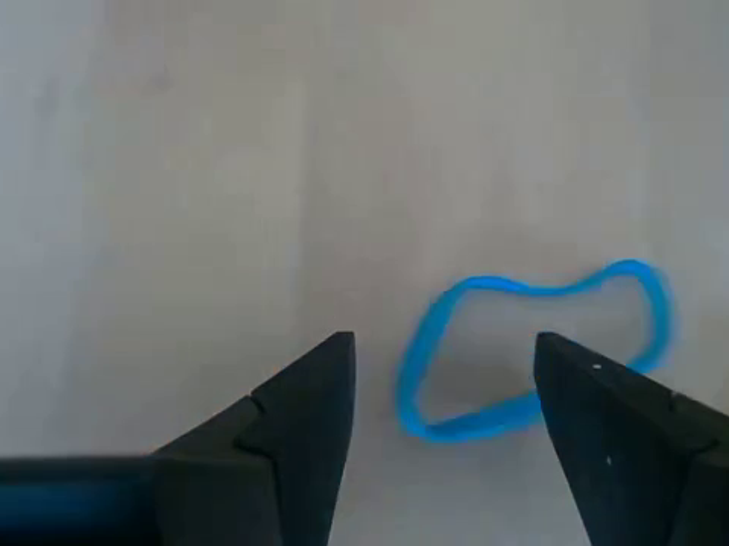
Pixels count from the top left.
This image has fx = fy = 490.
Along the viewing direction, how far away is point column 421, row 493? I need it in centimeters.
11.6 cm.
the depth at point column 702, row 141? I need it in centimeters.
13.0 cm.
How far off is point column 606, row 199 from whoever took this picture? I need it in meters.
0.126 m.
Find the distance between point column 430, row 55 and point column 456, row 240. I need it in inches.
1.9 in.
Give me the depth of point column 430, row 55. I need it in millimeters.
126 mm.
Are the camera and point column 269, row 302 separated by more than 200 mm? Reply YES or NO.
NO.
